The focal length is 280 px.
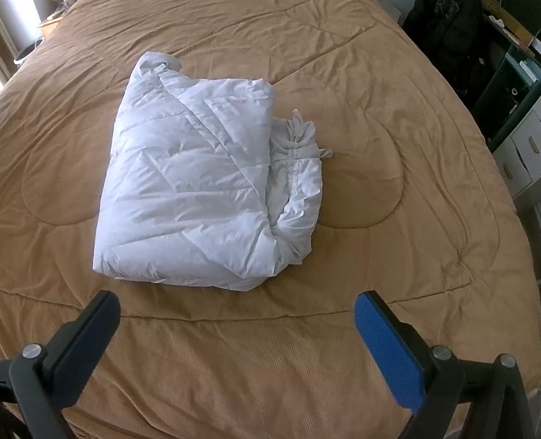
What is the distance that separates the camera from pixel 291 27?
27.98 inches

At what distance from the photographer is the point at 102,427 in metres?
0.254

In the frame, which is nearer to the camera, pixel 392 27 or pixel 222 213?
pixel 222 213

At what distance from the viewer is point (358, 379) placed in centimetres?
34.3

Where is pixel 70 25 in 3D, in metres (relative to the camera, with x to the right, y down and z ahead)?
(-0.744, -0.761, 0.670)

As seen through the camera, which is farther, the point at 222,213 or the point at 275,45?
the point at 275,45

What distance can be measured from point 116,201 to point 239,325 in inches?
9.26

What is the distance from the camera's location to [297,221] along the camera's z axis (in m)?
0.347

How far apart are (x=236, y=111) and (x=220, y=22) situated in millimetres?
547

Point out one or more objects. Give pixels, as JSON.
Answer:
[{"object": "black backpack", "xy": [443, 18]}]

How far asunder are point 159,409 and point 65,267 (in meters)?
0.265

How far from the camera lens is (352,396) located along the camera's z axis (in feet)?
1.085

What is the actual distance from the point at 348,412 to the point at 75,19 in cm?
144.2

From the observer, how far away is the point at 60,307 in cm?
32.6

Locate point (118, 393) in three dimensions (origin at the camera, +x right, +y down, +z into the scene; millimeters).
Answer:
(-199, 245, 287)

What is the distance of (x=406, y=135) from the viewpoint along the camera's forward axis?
55.8 cm

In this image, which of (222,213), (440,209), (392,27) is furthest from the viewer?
(392,27)

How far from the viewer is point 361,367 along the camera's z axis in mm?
352
